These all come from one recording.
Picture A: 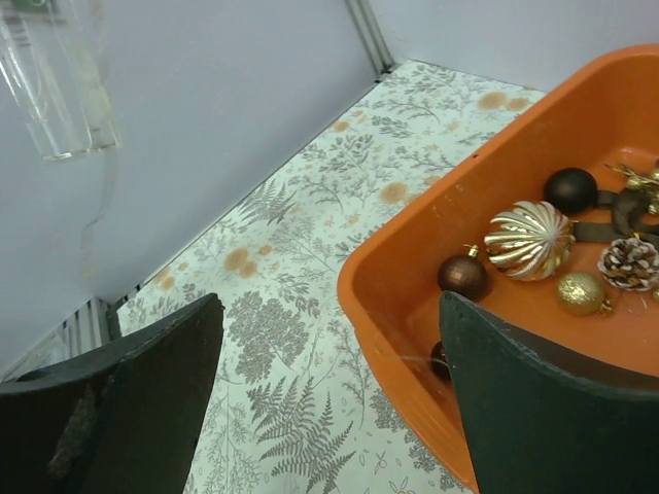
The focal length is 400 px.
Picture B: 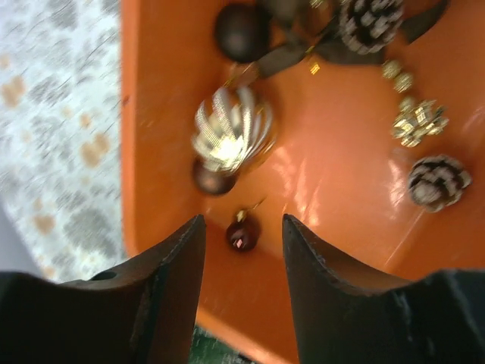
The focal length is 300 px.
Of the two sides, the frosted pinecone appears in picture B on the right.
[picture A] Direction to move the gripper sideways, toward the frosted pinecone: right.
